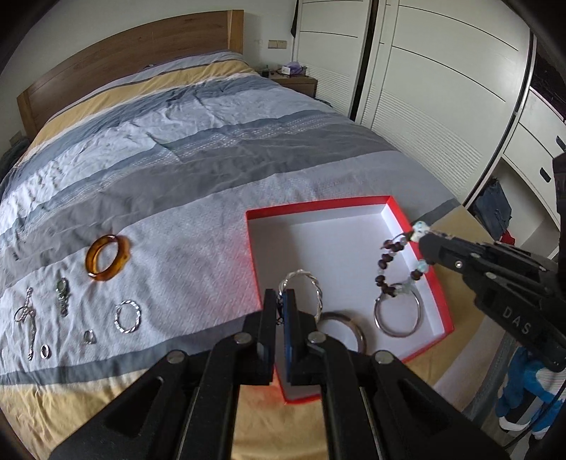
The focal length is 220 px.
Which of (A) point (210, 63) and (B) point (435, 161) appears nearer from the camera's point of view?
(B) point (435, 161)

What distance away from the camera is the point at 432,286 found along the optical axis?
0.703 ft

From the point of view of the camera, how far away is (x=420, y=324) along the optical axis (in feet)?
0.699

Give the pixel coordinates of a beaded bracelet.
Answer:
[384, 262]

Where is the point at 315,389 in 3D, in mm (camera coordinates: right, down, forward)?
(34, 144, 170)

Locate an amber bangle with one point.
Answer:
(106, 258)

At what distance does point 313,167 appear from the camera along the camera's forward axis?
36.7cm

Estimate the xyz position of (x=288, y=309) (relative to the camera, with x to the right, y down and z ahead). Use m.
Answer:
(0.004, 0.034, 0.100)

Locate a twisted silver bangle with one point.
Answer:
(308, 287)

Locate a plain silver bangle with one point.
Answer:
(398, 315)

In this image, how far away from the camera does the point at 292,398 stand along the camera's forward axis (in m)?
0.162

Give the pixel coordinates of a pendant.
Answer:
[63,297]

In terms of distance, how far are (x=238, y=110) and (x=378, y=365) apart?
2.211 feet

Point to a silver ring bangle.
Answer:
(127, 316)

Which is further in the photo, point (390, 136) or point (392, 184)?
point (390, 136)

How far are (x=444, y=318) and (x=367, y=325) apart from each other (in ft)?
0.333

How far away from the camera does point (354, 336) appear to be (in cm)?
20.7

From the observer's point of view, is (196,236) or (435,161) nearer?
(196,236)

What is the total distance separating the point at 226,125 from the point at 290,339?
1.752 ft

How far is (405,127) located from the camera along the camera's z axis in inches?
37.32

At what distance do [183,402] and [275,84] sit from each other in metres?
1.032

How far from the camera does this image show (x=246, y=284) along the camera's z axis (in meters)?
0.234

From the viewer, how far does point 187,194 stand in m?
0.311
